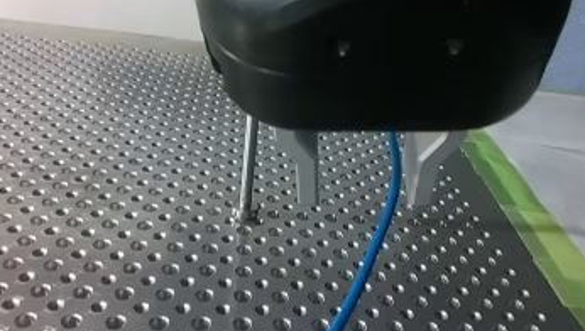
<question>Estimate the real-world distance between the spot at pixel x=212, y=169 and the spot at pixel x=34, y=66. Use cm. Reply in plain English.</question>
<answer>The distance separating the spot at pixel x=212, y=169 and the spot at pixel x=34, y=66 is roughly 25.9 centimeters.</answer>
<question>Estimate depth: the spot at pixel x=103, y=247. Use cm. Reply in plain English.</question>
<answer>The z-distance from the camera to the spot at pixel x=103, y=247 is 30.5 centimeters.</answer>
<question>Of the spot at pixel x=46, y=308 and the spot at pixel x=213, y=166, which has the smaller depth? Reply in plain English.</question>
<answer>Out of the spot at pixel x=46, y=308 and the spot at pixel x=213, y=166, closest to the camera is the spot at pixel x=46, y=308.</answer>
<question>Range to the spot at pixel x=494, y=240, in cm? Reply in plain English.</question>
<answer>Along the camera's viewing axis, the spot at pixel x=494, y=240 is 35.4 centimeters out.</answer>
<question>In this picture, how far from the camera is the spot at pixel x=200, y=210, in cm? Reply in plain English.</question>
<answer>Relative to the camera, the spot at pixel x=200, y=210 sits at a depth of 34.3 centimeters.</answer>
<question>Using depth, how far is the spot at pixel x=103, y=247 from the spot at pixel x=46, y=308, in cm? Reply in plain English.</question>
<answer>The distance separating the spot at pixel x=103, y=247 and the spot at pixel x=46, y=308 is roughly 5.5 centimeters.</answer>
